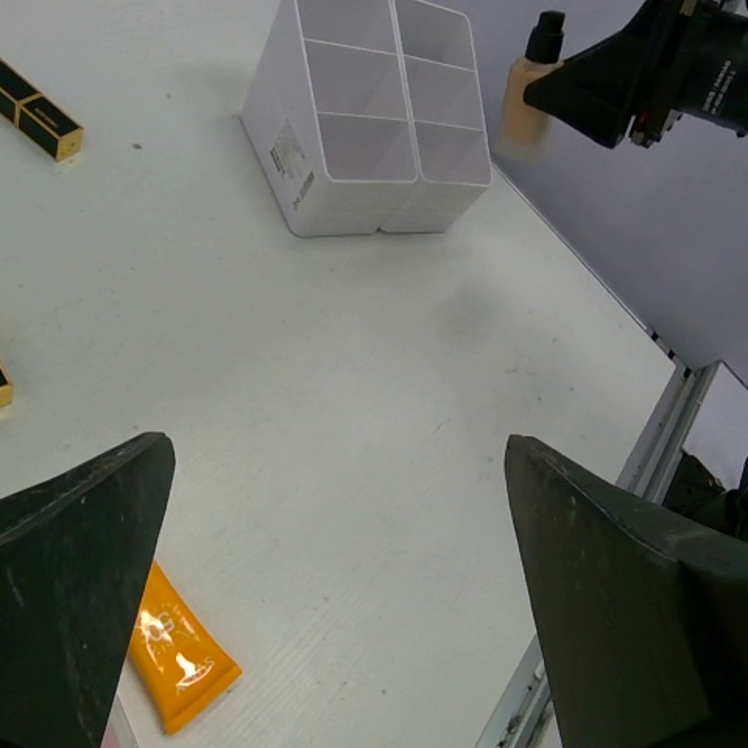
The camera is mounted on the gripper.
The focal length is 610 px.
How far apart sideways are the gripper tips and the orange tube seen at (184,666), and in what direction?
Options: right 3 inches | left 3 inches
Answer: left 3 inches
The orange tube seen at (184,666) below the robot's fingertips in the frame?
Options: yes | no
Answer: yes
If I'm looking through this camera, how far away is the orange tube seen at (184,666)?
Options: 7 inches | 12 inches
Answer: 12 inches
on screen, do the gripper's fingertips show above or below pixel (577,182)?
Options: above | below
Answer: below
